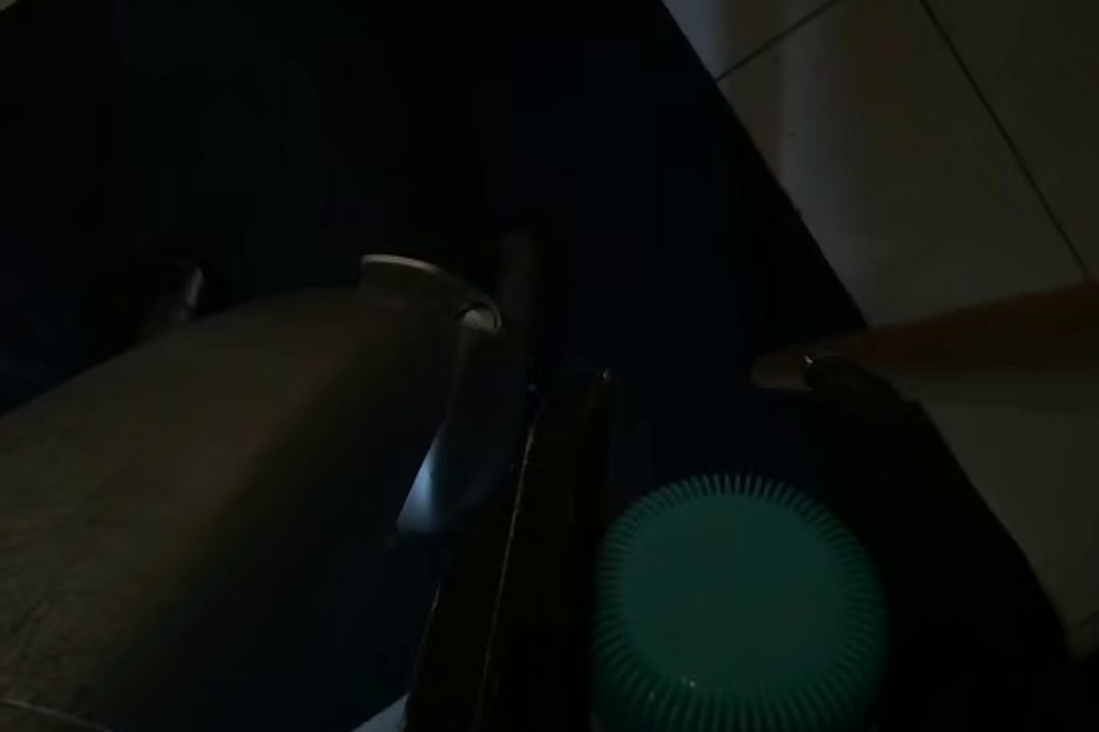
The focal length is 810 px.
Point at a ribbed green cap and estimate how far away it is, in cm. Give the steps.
Location: (741, 623)
Opposite edges: (596, 607), (884, 607)
Apparent span = 884 - 596 = 288 px
True span ≈ 2.6 cm
Depth = focal length × true span / apparent span = 810 × 2.6 / 288 = 7.3 cm
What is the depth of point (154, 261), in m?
0.617
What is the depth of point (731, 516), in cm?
7.8
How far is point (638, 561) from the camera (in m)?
0.075
